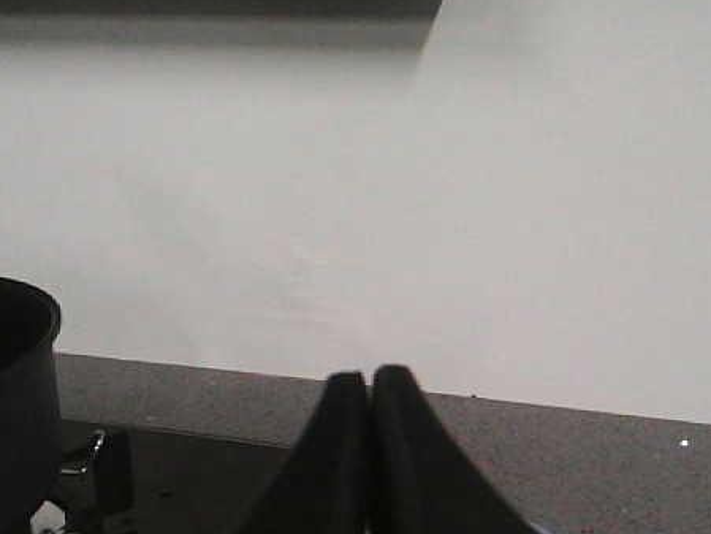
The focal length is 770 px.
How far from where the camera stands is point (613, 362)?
1.867ft

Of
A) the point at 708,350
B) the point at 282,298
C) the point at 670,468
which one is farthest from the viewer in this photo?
the point at 282,298

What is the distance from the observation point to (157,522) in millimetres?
461

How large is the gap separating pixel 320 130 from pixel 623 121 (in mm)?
211

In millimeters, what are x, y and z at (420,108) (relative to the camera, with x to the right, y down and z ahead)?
(46, -112, 540)

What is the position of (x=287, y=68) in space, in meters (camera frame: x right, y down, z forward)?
(-0.049, -0.143, 0.554)

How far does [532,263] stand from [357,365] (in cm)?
16.3

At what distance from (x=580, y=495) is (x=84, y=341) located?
1.385 ft

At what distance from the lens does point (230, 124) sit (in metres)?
0.579

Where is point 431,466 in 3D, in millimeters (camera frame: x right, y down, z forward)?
(8, 21, 85)

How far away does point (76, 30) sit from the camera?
0.584m

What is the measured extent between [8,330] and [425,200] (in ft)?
0.943

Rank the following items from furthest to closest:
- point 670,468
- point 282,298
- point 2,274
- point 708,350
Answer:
1. point 2,274
2. point 282,298
3. point 708,350
4. point 670,468

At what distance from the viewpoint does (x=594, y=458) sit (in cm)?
51.9

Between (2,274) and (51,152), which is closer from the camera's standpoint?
(51,152)

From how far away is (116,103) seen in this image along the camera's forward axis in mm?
596

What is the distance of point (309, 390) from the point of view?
1.993 ft

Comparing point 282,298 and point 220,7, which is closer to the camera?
point 220,7

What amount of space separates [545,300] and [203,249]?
26.7 centimetres

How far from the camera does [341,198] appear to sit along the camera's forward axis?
1.890 feet

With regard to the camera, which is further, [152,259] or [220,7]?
[152,259]

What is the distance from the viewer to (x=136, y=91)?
588 mm

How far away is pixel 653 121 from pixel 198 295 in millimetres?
368
